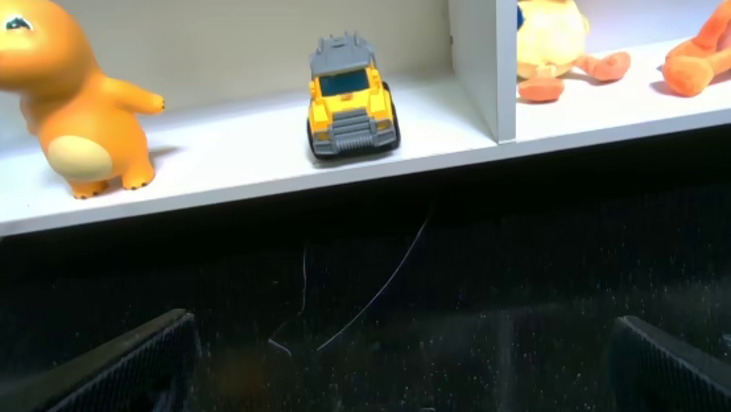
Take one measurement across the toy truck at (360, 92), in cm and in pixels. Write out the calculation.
Real span ≈ 5.4 cm
Endpoints: (312, 99), (388, 88)
Span in pixels = √((388 - 312)² + (99 - 88)²) = 77 px
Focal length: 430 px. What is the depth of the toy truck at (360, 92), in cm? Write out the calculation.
Distance from the camera = focal length × real span / span in pixels = 430 × 5.4 / 77 = 30.2 cm
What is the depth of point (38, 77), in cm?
27.3
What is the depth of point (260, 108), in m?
0.423
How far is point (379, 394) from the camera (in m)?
0.254
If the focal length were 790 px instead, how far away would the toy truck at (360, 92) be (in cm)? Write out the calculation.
Distance from the camera = focal length × real span / span in pixels = 790 × 5.4 / 77 = 55.4 cm
